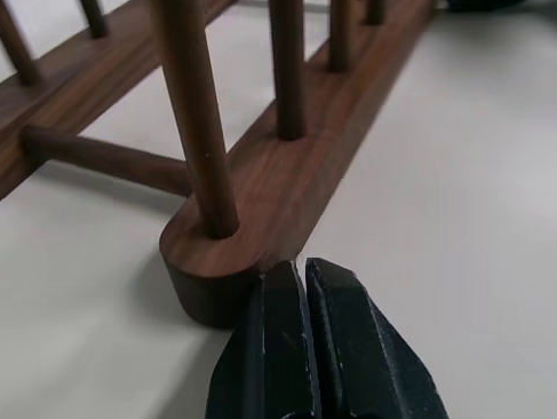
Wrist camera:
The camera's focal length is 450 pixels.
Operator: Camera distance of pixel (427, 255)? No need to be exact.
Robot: 11 cm
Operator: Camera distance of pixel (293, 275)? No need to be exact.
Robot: 9 cm
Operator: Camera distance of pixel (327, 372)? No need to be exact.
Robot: 7 cm
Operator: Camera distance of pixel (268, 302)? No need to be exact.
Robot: 8 cm
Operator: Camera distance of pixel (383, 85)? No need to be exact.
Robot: 16 cm
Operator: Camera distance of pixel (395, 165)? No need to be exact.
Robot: 14 cm
